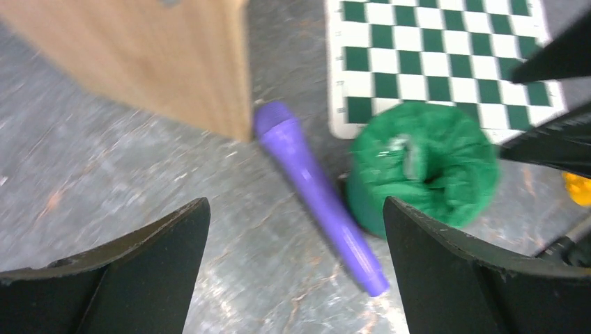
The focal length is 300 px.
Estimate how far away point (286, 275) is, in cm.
32.6
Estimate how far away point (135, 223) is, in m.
0.321
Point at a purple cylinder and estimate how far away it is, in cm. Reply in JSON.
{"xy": [277, 129], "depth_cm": 31.5}
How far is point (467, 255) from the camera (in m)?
0.080
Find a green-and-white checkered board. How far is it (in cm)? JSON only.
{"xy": [433, 51], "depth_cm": 41.5}
